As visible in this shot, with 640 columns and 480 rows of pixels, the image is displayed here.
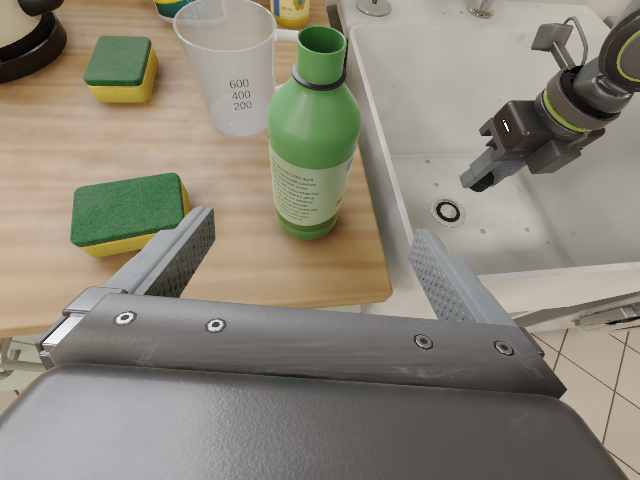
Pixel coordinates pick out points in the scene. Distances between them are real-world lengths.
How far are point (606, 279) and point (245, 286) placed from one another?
1.494ft

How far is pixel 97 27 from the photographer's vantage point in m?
0.446

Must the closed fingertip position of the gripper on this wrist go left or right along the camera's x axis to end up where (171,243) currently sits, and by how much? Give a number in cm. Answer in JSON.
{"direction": "left", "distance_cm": 5.8}

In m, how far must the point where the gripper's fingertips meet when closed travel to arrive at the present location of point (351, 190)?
0.194

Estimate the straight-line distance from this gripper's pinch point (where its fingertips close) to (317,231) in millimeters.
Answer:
129

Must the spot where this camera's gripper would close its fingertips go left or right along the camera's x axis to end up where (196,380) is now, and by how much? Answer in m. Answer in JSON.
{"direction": "left", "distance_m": 0.021}

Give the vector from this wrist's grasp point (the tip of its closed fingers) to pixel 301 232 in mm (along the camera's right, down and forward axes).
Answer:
(-16, -4, 128)

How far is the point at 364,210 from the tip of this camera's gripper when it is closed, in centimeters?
18.1

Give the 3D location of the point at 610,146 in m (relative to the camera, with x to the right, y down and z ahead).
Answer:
(0.600, -0.193, 0.600)

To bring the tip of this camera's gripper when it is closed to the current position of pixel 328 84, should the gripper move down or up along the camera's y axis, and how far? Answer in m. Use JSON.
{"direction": "up", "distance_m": 0.089}

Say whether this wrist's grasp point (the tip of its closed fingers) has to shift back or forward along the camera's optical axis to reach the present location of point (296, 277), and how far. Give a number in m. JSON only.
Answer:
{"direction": "forward", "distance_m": 0.126}

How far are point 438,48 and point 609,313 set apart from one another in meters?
0.764

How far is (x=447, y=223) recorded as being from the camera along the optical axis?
0.713 metres

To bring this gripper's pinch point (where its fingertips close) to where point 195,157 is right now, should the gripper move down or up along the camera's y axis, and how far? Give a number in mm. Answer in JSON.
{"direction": "up", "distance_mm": 95}

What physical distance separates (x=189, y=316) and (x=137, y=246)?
25.6cm

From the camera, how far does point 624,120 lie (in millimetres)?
575

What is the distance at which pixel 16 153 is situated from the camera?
327mm

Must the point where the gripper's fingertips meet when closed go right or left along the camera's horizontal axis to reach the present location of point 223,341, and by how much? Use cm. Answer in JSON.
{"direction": "left", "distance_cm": 1.9}

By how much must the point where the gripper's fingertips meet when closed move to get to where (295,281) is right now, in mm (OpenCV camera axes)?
(-22, 45, 124)

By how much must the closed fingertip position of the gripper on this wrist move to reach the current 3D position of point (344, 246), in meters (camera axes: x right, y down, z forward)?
(0.029, 0.011, 0.147)
